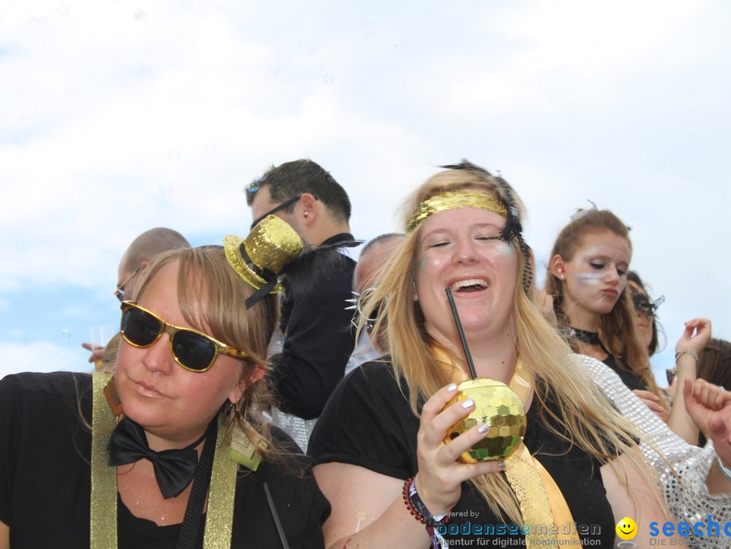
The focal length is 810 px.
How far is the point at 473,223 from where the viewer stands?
3.20 meters

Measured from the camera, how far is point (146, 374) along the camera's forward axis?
2.59 metres

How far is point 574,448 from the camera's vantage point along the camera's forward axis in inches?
116

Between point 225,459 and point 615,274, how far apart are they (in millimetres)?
3155

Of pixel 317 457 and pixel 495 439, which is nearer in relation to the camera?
pixel 495 439

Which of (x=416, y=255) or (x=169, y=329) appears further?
(x=416, y=255)

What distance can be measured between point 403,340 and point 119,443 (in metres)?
1.12

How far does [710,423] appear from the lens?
294 centimetres

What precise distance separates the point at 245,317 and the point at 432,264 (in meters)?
0.78

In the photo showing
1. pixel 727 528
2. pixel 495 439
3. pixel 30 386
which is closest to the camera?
pixel 495 439

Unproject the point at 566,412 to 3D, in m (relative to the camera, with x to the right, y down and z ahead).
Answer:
(0.75, 0.52, 3.03)

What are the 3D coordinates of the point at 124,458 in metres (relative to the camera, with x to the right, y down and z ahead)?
(-0.75, 0.57, 2.55)

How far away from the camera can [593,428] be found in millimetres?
3007

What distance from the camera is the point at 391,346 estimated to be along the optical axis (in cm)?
313

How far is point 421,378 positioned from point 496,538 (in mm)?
618

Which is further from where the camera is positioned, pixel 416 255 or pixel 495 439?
pixel 416 255

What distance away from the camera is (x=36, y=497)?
2.44 metres

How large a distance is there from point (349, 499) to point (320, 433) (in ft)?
0.92

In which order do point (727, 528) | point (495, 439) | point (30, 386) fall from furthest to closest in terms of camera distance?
point (727, 528)
point (30, 386)
point (495, 439)

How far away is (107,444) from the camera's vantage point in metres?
2.61

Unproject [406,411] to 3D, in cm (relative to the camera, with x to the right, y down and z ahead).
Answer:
(14, 47, 282)

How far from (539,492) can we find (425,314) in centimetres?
82

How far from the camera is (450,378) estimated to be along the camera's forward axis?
120 inches
